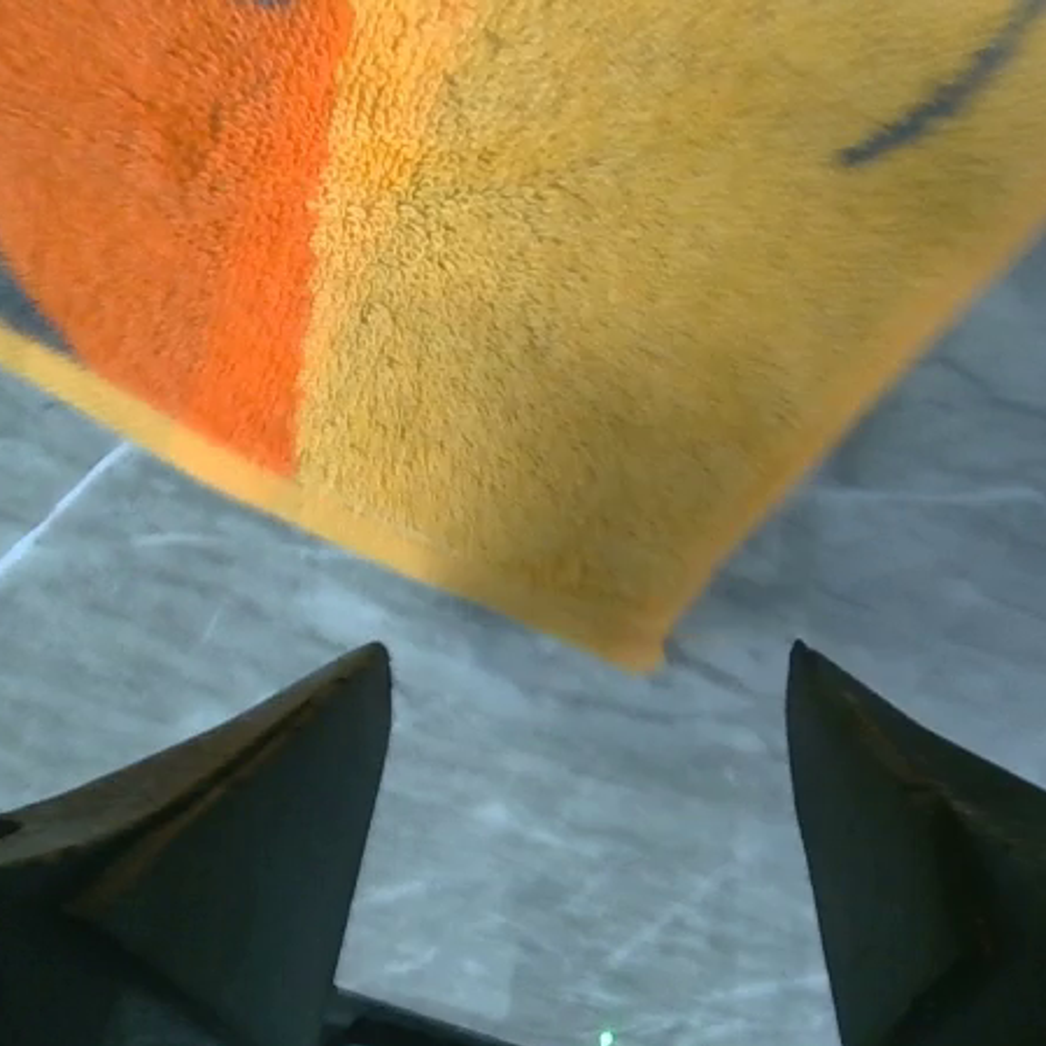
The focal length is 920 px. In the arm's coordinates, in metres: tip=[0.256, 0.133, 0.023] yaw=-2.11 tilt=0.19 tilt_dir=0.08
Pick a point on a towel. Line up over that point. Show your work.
Towel: pixel (509, 292)
Where the gripper would land: (597, 601)
Error right in the picture ≈ -0.010 m
Error up in the picture ≈ 0.058 m
Picture right, in the arm's axes = (cos(yaw), sin(yaw)) = (cos(-2.11), sin(-2.11)) = (-0.513, -0.858)
Picture up, in the arm's axes = (-sin(yaw), cos(yaw)) = (0.858, -0.513)
Move = error right × picture right + error up × picture up = -0.010 × (-0.513, -0.858) + 0.058 × (0.858, -0.513) = (0.055, -0.021) m
Target = tip + move = (0.256, 0.133) + (0.055, -0.021) = (0.311, 0.112) m
Length of the move = √(0.055² + (-0.021)²) = 0.059 m
Already lined up (within 0.02 m)? 0.059 ≥ 0.02, so no
